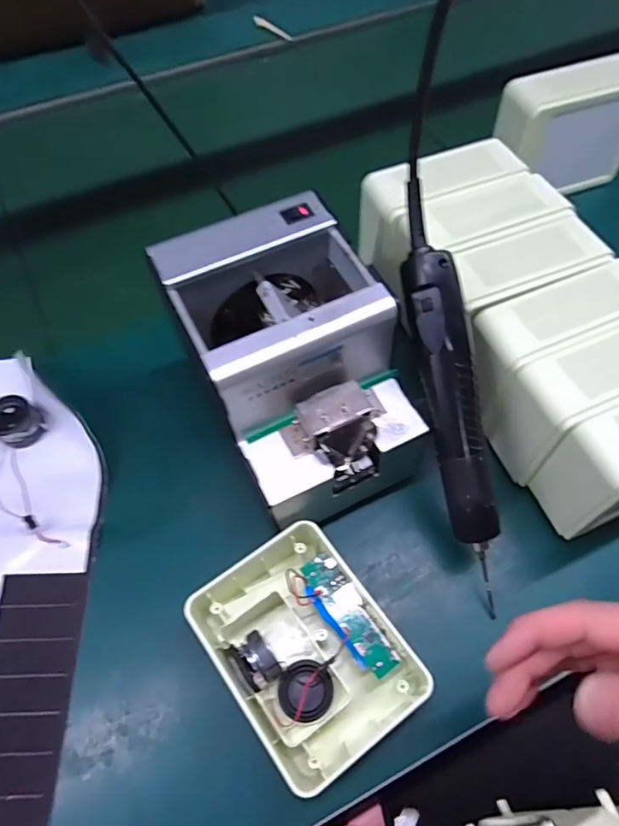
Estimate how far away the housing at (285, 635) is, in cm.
34.1
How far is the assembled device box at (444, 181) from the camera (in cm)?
44.7
